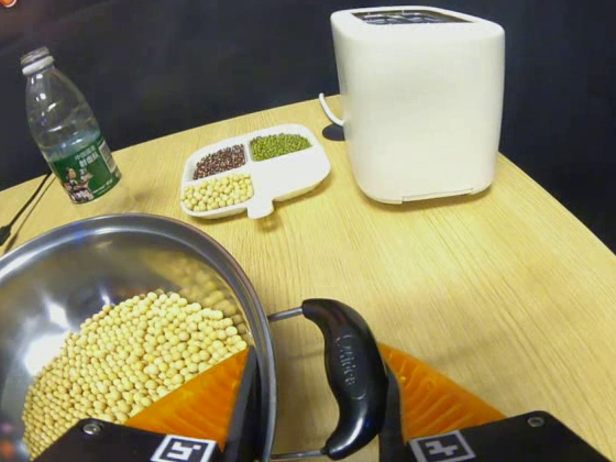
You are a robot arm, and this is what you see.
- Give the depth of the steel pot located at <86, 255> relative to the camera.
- 225 mm
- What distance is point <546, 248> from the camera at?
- 215 mm
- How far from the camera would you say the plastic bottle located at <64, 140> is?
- 244 mm
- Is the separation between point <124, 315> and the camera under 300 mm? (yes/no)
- yes
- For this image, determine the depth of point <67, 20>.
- 401 mm
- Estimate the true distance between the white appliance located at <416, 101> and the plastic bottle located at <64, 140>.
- 289 mm
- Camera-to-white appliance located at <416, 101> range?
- 214 mm
